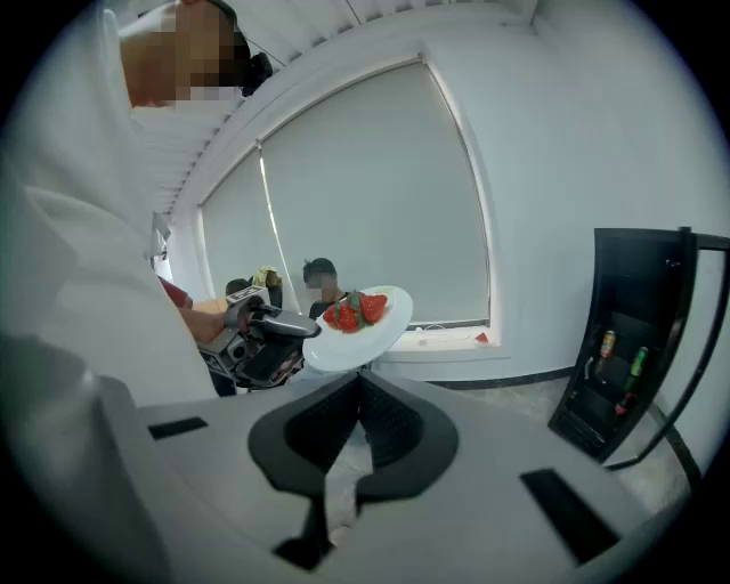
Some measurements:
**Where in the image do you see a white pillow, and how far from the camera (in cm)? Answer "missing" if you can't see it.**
missing

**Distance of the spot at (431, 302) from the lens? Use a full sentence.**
The camera depth at the spot at (431, 302) is 114.1 cm.

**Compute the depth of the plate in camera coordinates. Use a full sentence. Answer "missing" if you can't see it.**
Relative to the camera, the plate sits at a depth of 19.9 cm.

